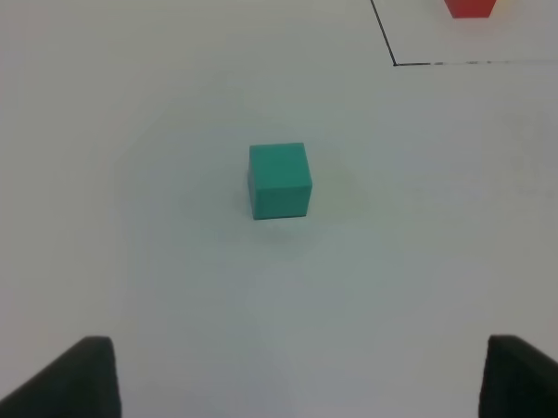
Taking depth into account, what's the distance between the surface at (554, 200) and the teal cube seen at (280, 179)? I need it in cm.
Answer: 19.1
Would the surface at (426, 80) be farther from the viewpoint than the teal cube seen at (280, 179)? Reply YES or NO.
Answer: YES
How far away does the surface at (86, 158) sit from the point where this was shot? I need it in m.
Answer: 0.383
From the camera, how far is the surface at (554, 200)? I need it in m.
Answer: 0.385
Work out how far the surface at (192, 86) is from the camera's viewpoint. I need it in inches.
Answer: 16.8
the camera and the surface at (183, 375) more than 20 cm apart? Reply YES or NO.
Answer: YES
